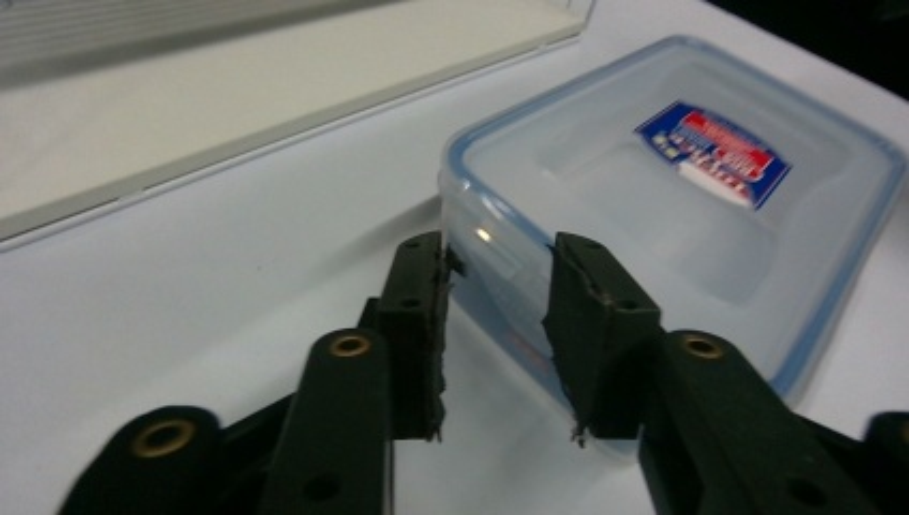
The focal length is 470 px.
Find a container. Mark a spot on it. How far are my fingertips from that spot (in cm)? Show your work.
Where the fingertips would meet: pixel (496, 266), depth ~ 11.2 cm
Container: pixel (687, 204), depth ~ 15.8 cm
Forward = object depth - fingertip depth = 15.8 - 11.2 = 4.6 cm
Right of the fingertips ~ 6.9 cm
Down from the fingertips ~ -2.0 cm
Distance = sqrt(forward**2 + right**2 + down**2) = sqrt(4.6**2 + 6.9**2 + (-2.0)**2) = 8.5 cm
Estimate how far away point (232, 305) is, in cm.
18.1
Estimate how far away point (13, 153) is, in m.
0.192
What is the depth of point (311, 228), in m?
0.212
